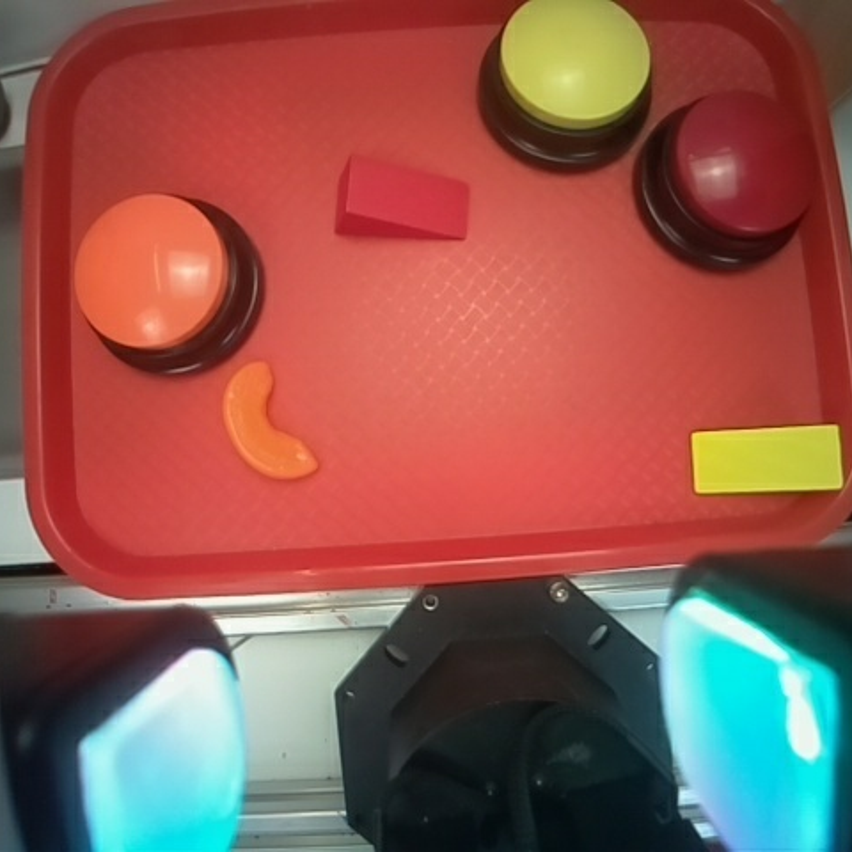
How wide should I open the fingers to get around the wedge block, in cm? Answer: Best guess: 3.4 cm.
distance from camera to the wedge block, in cm? Answer: The wedge block sits about 27.2 cm away.
The wedge block, length end to end, in cm? Answer: About 6.3 cm.
